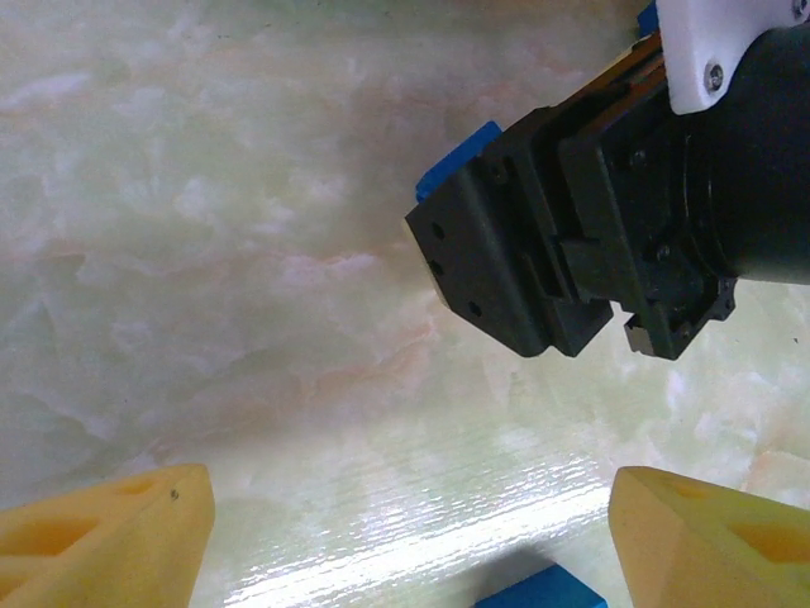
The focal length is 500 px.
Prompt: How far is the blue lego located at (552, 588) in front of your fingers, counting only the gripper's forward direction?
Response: That'd be 43 millimetres.

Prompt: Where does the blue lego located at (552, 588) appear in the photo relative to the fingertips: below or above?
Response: In the photo, the blue lego located at (552, 588) is below the fingertips.

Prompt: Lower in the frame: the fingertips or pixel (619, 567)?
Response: Pixel (619, 567) is lower in the frame.

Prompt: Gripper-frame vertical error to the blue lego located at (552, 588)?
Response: It's 113 millimetres down in the gripper's frame.

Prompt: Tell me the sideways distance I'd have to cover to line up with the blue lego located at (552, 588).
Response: From here, 54 millimetres right.

